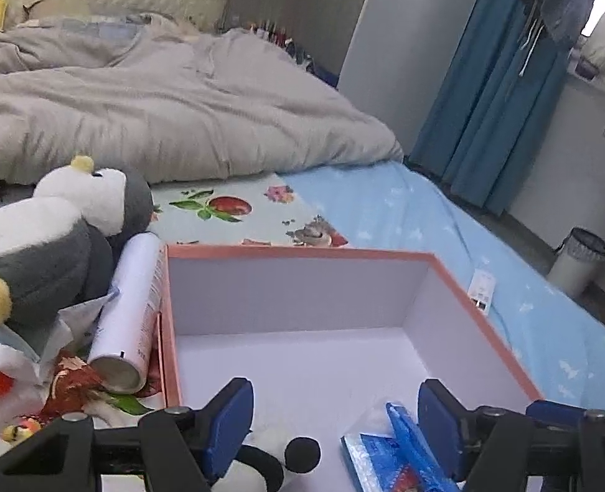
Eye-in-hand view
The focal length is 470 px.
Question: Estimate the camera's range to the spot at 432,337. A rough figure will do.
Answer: Around 522 millimetres.

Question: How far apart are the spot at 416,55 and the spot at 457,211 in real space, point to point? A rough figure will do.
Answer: Around 1481 millimetres.

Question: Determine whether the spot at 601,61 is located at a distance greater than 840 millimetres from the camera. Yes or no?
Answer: Yes.

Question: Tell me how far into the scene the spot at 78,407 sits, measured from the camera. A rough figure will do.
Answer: Around 365 millimetres.

